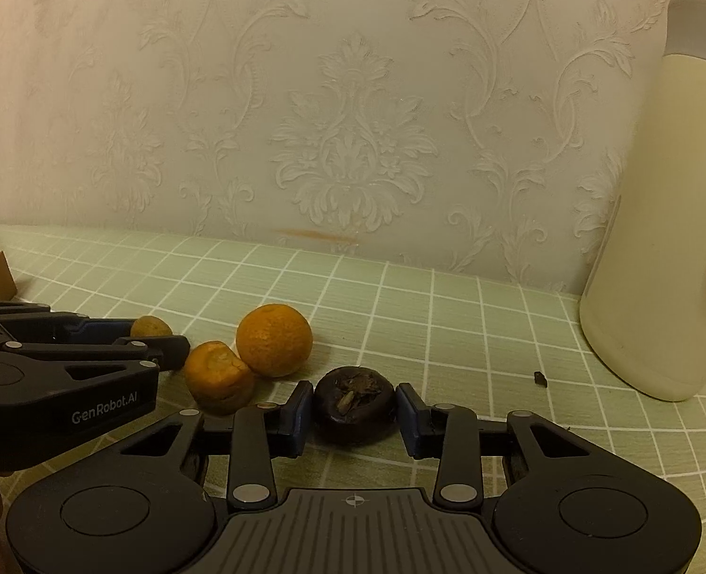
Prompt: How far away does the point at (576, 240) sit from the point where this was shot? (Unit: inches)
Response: Relative to the camera, the point at (576, 240) sits at a depth of 10.5 inches.

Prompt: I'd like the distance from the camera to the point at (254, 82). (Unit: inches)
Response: In this image, the depth of the point at (254, 82) is roughly 10.2 inches.

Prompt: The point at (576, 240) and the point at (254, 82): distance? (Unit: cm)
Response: The Euclidean distance from the point at (576, 240) to the point at (254, 82) measures 31.1 centimetres.

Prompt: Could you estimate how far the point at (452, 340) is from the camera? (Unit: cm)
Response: From the viewpoint of this photo, the point at (452, 340) is 21.5 centimetres away.

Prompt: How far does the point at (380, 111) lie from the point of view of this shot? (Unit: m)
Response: From where the picture was taken, the point at (380, 111) is about 0.256 metres away.

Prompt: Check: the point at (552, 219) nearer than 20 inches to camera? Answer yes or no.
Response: yes

